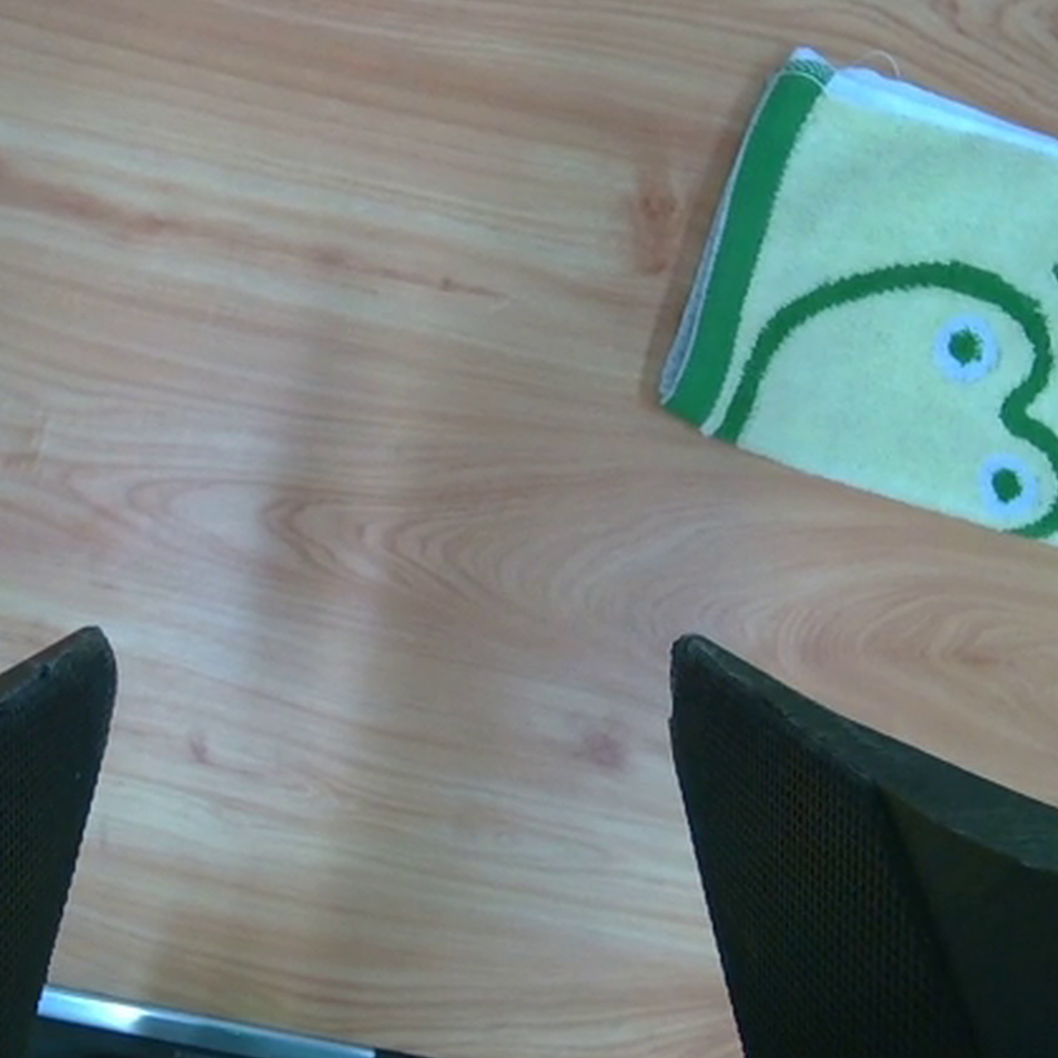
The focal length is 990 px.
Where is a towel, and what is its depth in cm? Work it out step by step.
Location: (938, 316)
Edges: (914, 502), (1040, 133)
Span in pixels = √((1040 - 914)² + (502 - 133)²) = 390 px
True span ≈ 12.2 cm
Depth = focal length × true span / span in pixels = 990 × 12.2 / 390 = 31.0 cm
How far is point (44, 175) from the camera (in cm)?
30.1
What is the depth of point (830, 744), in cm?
10.0
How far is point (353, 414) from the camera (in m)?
0.31
